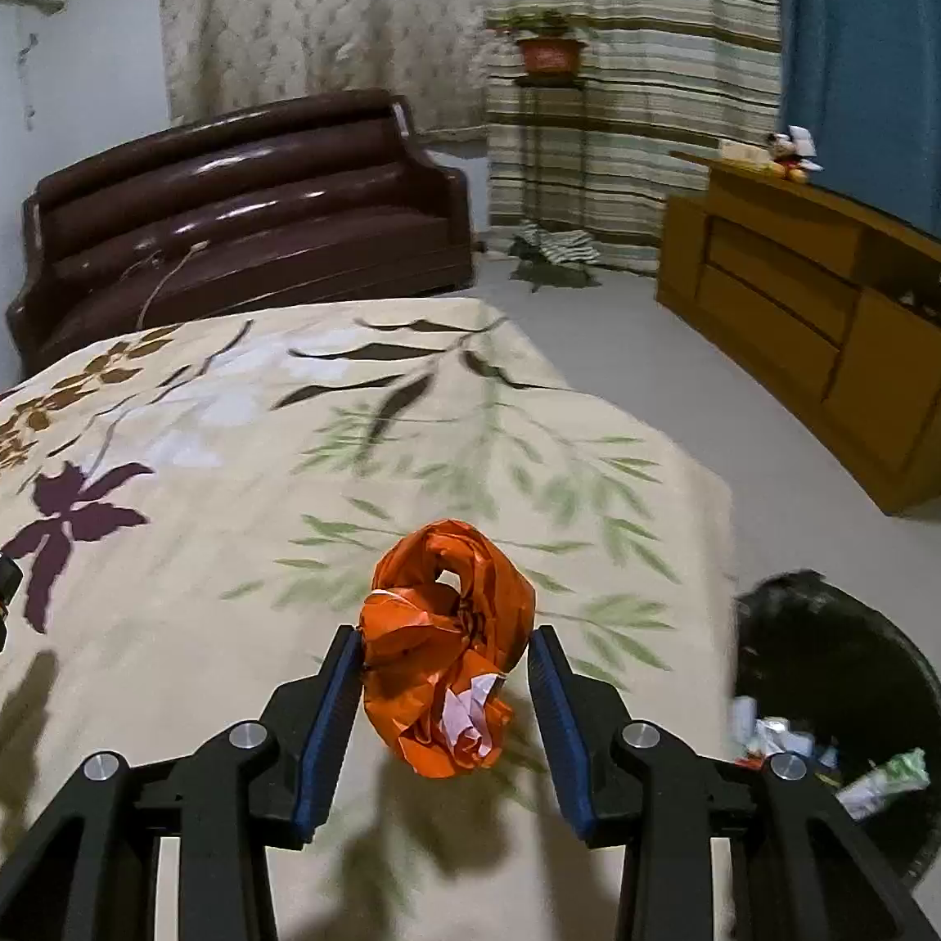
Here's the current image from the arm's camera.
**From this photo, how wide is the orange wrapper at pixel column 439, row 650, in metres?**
0.034 metres, roughly.

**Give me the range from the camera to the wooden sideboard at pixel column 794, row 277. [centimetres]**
107.6 centimetres, roughly.

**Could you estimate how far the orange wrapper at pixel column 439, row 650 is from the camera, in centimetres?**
I'd estimate 10.2 centimetres.

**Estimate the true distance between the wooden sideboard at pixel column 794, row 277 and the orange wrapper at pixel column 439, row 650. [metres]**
About 1.565 metres apart.

